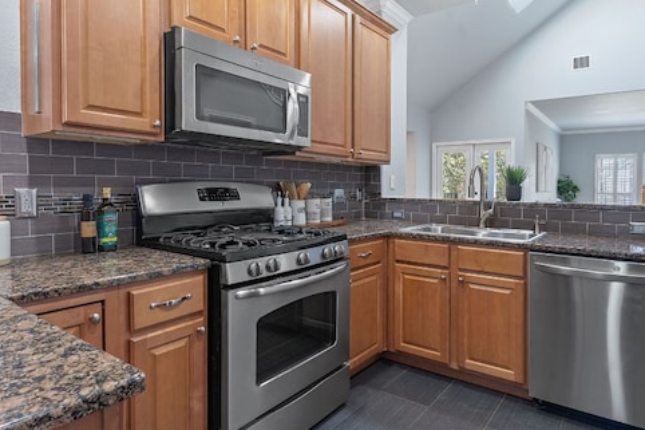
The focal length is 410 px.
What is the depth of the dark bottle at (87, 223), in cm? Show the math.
Edges: (87, 193), (87, 253)
Physical size ≈ 24.8 cm
Size in the image = 253 - 193 = 60 px
Distance from the camera = focal length · physical size / size in the image = 410 · 24.8 / 60 = 169.5 cm
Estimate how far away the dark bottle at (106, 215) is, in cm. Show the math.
Edges: (106, 187), (107, 251)
Physical size ≈ 27.1 cm
Size in the image = √((107 - 106)² + (251 - 187)²) = 64 px
Distance from the camera = focal length · physical size / size in the image = 410 · 27.1 / 64 = 173.6 cm
